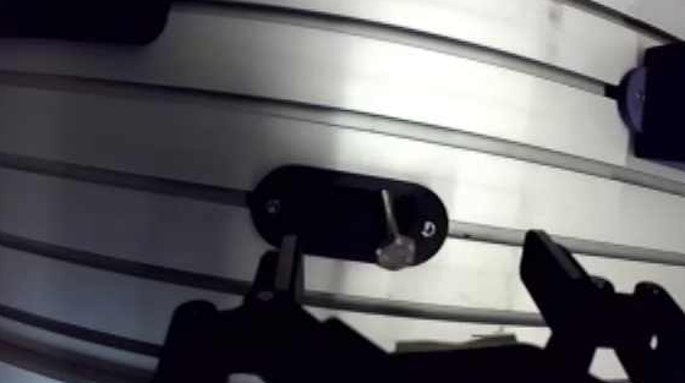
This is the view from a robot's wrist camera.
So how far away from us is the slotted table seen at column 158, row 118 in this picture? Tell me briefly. About 23.6 cm.
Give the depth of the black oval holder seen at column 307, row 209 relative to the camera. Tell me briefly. It's about 23.5 cm away.
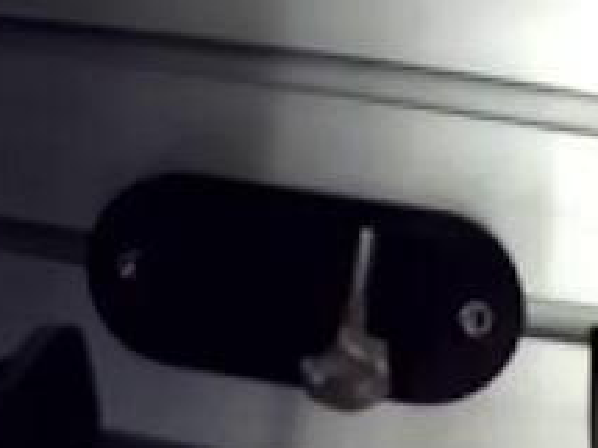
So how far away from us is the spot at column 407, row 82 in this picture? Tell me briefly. About 25.3 cm.
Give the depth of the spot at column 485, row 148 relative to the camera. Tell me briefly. It's about 24.6 cm away.
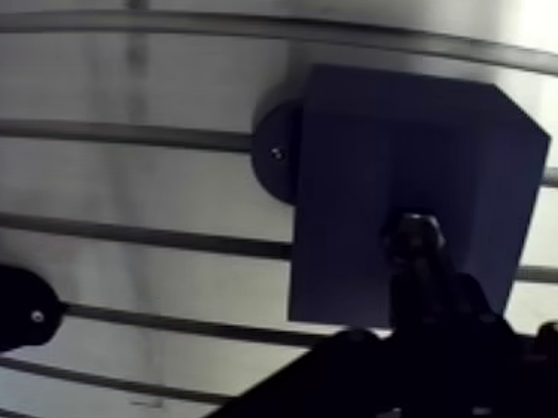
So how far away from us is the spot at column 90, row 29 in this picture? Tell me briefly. About 22.6 cm.
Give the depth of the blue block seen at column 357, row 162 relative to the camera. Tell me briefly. It's about 16.4 cm away.
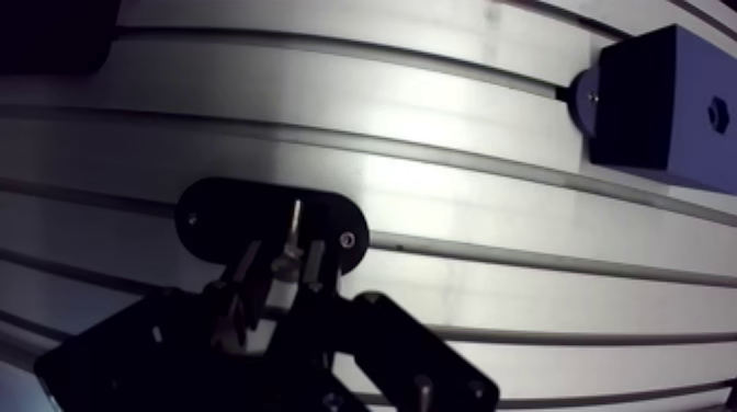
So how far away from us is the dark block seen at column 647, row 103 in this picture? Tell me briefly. About 17.0 cm.
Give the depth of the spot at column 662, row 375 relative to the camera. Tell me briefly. It's about 25.5 cm away.
